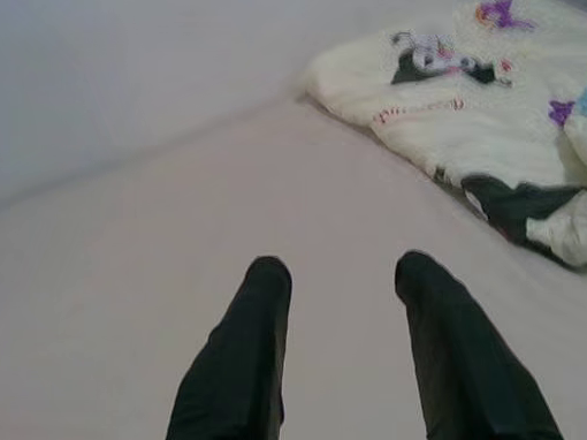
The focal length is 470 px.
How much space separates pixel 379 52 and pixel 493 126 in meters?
0.288

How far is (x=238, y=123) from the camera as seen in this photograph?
0.879 m

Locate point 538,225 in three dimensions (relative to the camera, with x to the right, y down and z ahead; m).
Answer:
(0.288, 0.006, 0.542)

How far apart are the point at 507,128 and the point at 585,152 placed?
14.1 cm

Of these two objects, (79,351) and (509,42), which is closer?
(79,351)

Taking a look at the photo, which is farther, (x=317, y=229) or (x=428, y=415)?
(x=317, y=229)

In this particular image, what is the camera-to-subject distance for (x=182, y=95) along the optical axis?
2.750ft

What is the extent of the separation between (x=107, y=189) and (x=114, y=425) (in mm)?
418

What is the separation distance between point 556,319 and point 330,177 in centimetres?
36.2

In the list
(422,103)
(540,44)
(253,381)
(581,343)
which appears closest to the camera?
(253,381)

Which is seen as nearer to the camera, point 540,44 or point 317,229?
point 317,229

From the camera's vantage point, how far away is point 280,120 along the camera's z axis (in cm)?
86.8

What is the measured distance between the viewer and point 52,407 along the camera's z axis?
1.645ft

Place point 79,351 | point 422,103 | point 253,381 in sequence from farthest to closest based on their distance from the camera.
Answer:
1. point 422,103
2. point 79,351
3. point 253,381

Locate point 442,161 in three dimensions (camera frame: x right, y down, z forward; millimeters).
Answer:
(210, -81, 649)

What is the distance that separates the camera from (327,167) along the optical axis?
0.741 meters

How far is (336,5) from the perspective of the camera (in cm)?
87.4

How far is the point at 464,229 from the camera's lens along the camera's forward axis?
59.9 centimetres

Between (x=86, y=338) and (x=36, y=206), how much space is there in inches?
12.71

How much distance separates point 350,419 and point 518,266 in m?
0.267

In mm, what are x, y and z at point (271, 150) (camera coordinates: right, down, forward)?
(-37, -118, 799)

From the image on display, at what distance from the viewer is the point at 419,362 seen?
91 millimetres

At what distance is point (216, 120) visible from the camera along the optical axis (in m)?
0.892
